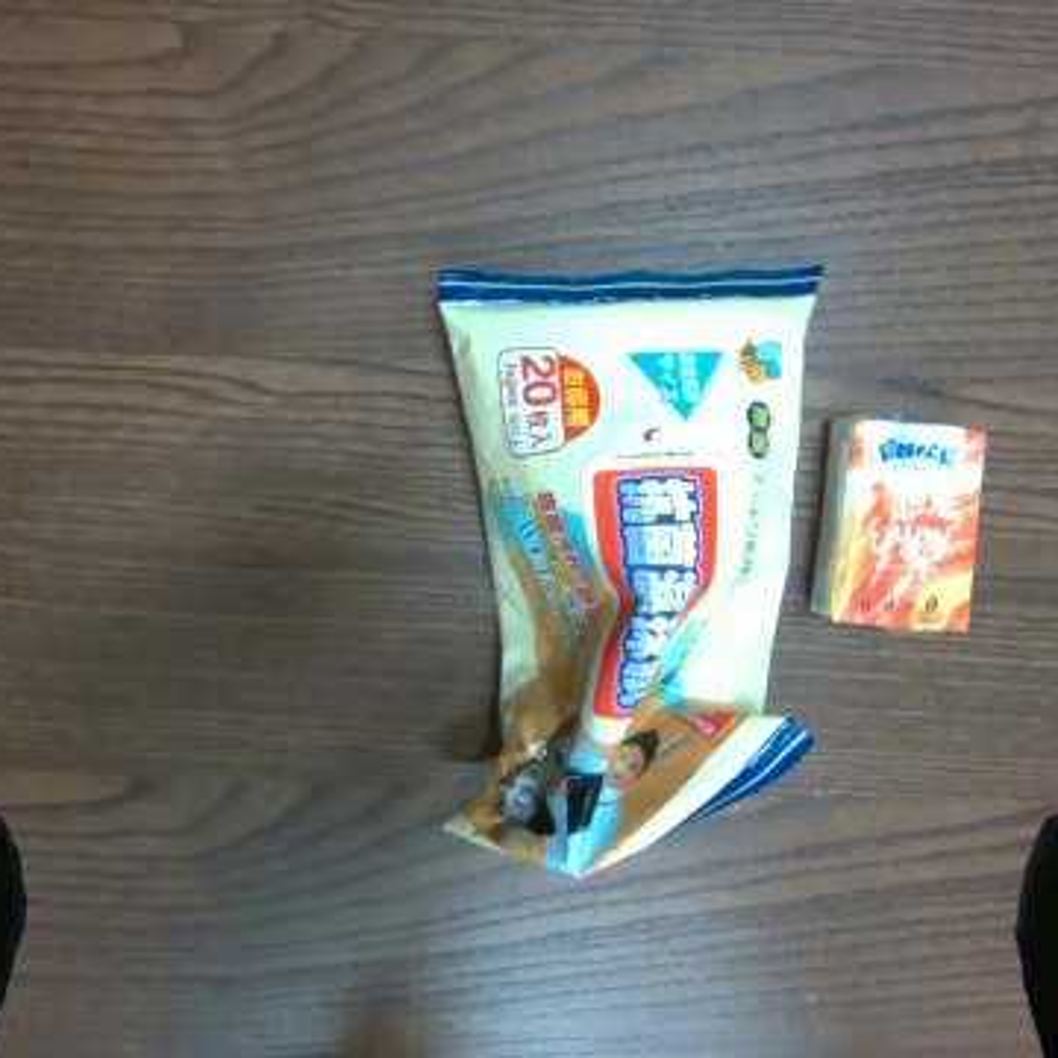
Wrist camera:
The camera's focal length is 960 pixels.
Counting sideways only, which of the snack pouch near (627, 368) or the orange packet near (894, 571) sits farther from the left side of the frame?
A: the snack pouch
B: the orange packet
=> B
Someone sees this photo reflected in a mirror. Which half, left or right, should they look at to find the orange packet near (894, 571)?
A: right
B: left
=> B
